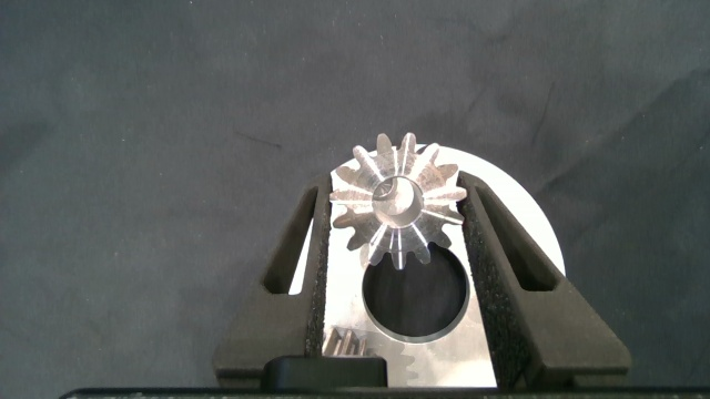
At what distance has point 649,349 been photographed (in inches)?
6.73

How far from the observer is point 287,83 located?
0.181 meters

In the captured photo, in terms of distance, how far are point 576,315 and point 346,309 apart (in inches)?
4.65

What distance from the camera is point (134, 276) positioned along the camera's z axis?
0.193 m

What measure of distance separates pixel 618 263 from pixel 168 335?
23.1 cm

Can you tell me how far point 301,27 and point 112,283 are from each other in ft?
0.555

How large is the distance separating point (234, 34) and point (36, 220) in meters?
0.150

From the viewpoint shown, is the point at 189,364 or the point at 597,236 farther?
the point at 189,364

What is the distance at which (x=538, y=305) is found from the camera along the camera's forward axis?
0.240 feet

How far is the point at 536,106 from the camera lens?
0.560ft

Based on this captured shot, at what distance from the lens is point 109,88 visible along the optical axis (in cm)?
18.9

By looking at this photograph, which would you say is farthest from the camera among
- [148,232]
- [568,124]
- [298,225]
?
[148,232]

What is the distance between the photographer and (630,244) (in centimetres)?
16.9

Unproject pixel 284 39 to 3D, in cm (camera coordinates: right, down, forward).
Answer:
(-3.8, -8.1, 18.0)

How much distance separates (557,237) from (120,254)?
0.739 ft

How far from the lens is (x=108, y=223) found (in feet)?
0.633

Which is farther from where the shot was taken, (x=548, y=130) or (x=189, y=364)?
(x=189, y=364)

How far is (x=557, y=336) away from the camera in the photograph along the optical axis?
6.7cm

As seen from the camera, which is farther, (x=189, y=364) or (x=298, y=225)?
(x=189, y=364)

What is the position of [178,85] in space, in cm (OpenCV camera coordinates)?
(-9.4, -5.9, 18.6)

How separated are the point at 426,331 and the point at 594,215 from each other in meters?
0.098

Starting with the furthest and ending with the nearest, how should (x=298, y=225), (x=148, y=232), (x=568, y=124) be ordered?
(x=148, y=232) > (x=568, y=124) > (x=298, y=225)

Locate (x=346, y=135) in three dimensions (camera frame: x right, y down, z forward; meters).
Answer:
(-0.007, -0.032, 0.179)
